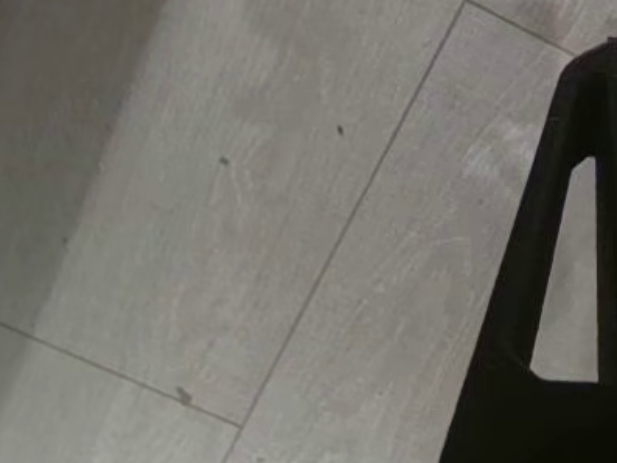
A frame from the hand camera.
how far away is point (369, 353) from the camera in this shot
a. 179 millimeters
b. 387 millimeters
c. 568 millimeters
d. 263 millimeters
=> c. 568 millimeters
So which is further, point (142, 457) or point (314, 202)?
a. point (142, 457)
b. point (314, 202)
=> a. point (142, 457)
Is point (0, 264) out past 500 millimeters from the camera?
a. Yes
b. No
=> a. Yes
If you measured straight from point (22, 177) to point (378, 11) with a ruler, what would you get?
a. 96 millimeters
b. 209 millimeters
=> b. 209 millimeters
